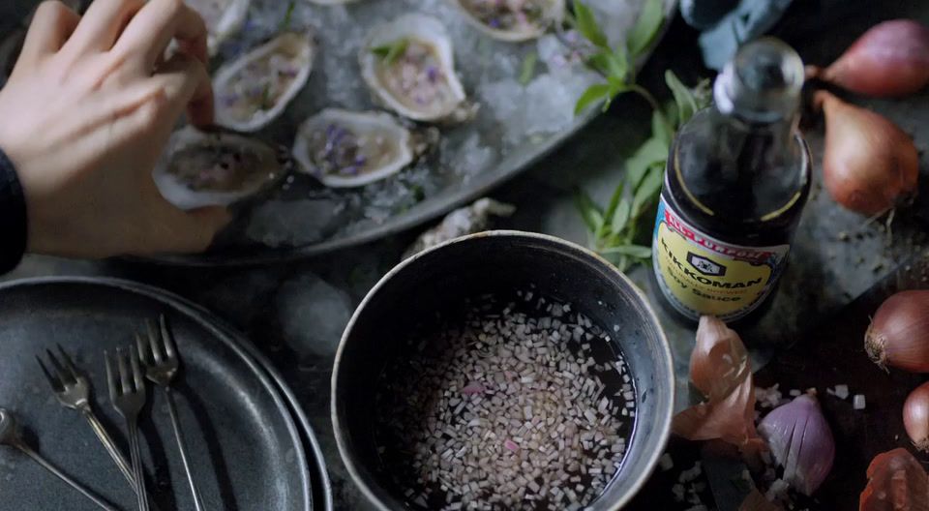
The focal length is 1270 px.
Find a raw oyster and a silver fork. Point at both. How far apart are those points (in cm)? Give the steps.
Raw oyster: pixel (355, 147), depth ≈ 73.4 cm
Silver fork: pixel (80, 403), depth ≈ 65.2 cm
Difference in the image plane ≈ 19.2 cm
Depth difference = 73.4 - 65.2 = 8.2 cm
Distance = sqrt(difference in the image plane^2 + depth difference^2) = sqrt(19.2^2 + 8.2^2) = 20.9 cm
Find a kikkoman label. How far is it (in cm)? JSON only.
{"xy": [710, 269], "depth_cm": 61.0}
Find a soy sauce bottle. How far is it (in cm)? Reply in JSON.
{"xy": [734, 189], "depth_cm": 58.1}
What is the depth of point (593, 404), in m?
0.623
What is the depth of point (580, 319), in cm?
63.8
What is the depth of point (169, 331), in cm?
66.5
